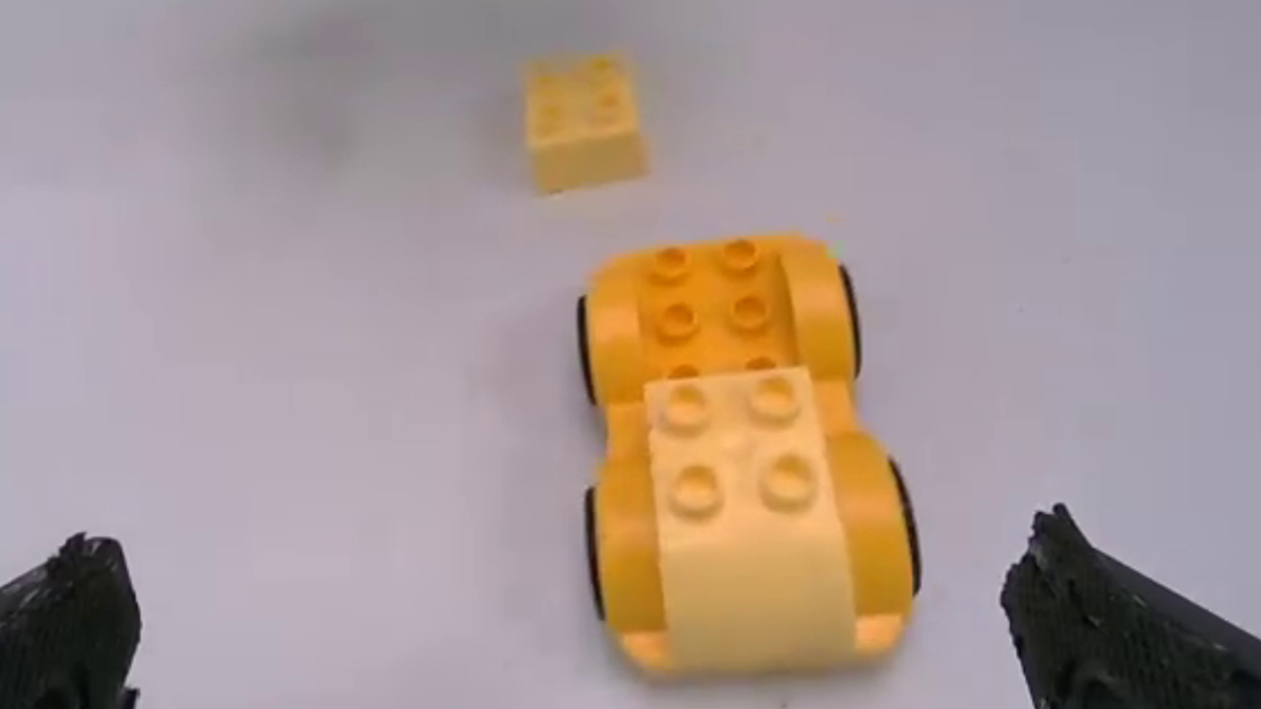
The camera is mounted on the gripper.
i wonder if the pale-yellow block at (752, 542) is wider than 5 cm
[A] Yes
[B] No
B

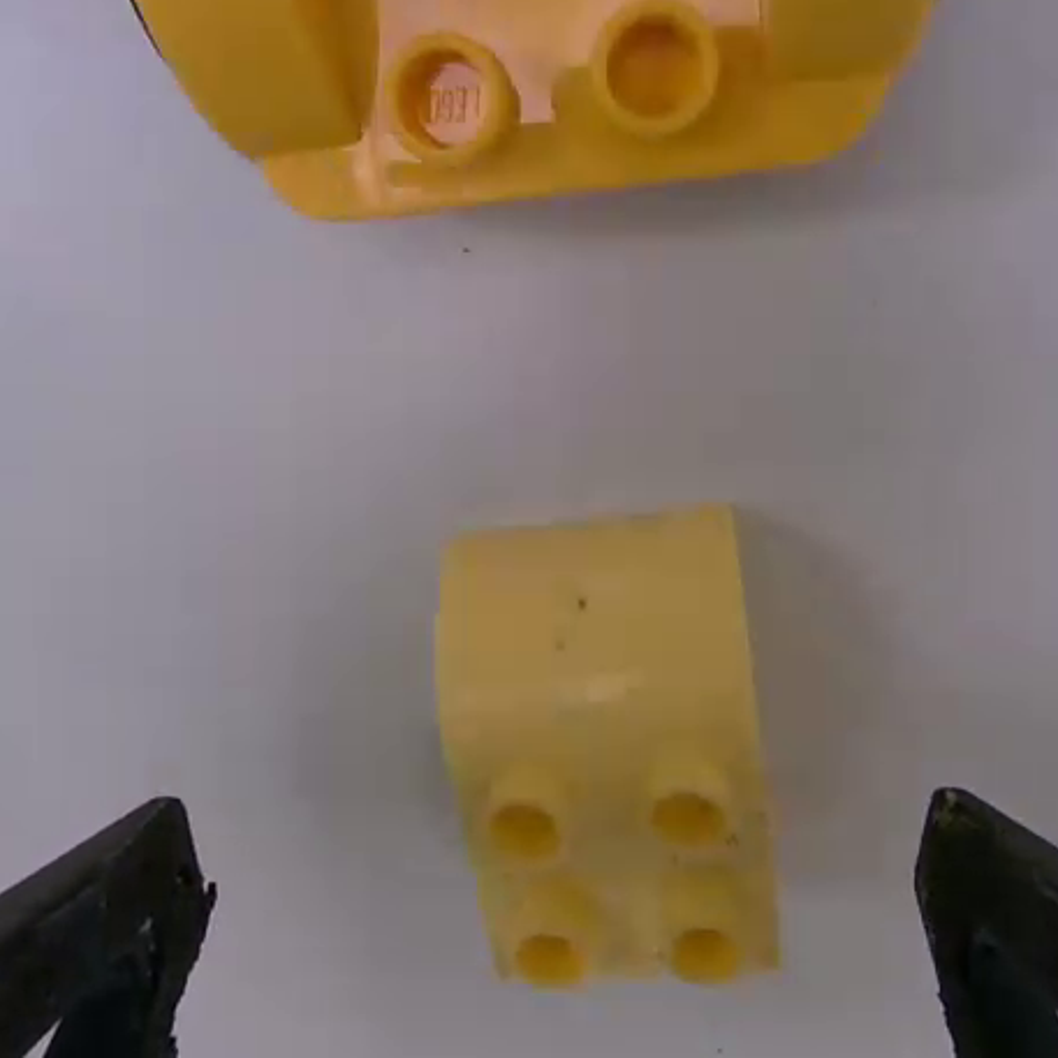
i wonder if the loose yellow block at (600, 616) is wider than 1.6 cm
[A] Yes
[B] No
A

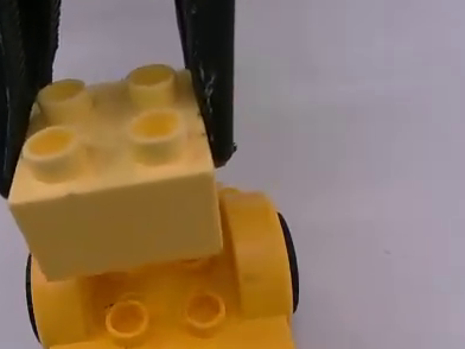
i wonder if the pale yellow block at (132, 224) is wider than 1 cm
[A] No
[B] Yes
B

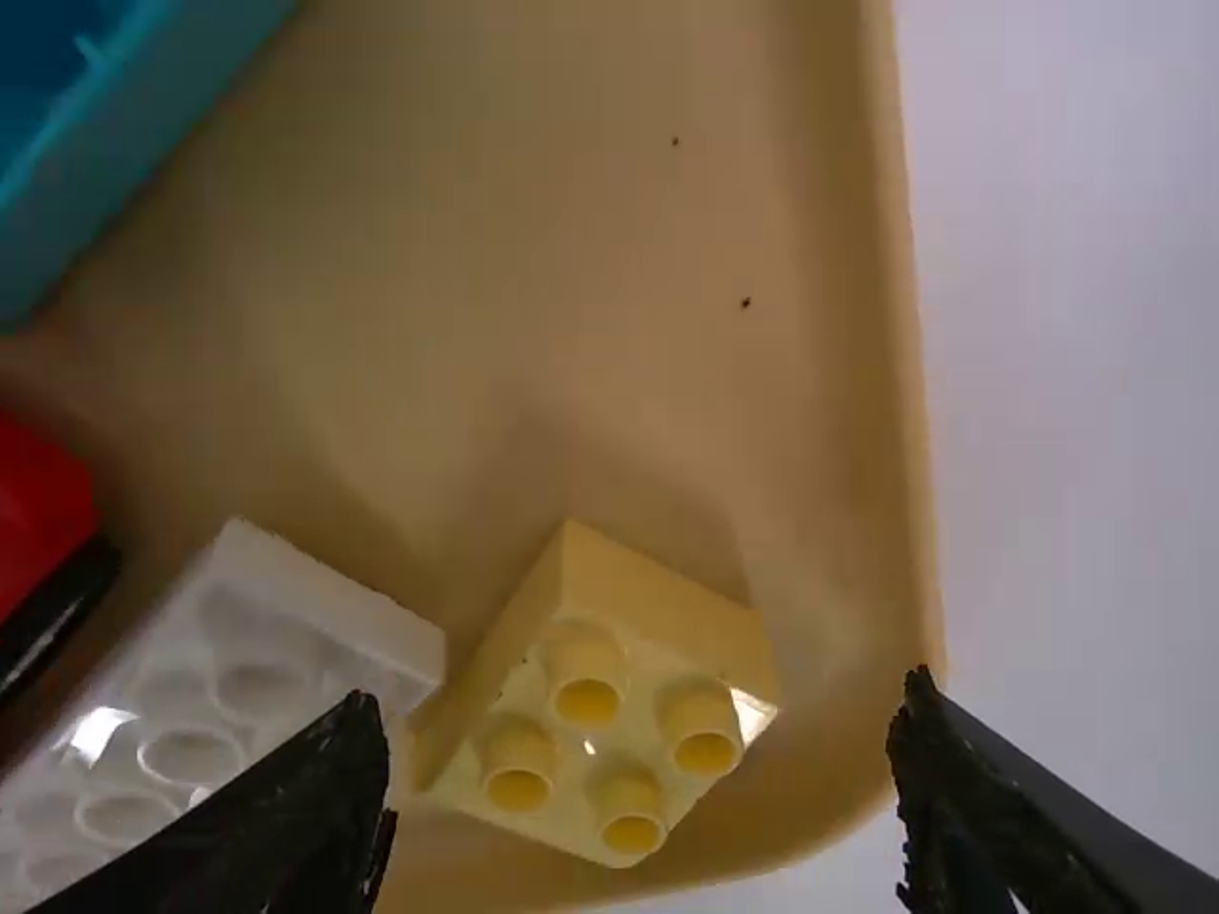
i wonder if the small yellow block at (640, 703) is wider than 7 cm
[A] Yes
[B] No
B

